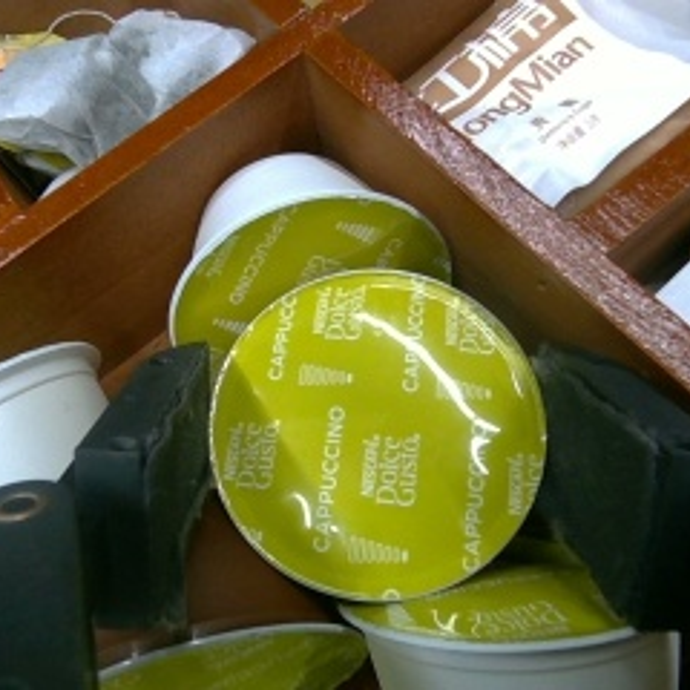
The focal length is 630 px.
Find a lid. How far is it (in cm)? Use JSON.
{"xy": [378, 412], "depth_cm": 9.8}
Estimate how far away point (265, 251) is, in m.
0.104
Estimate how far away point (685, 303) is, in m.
0.096
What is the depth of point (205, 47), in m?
0.126
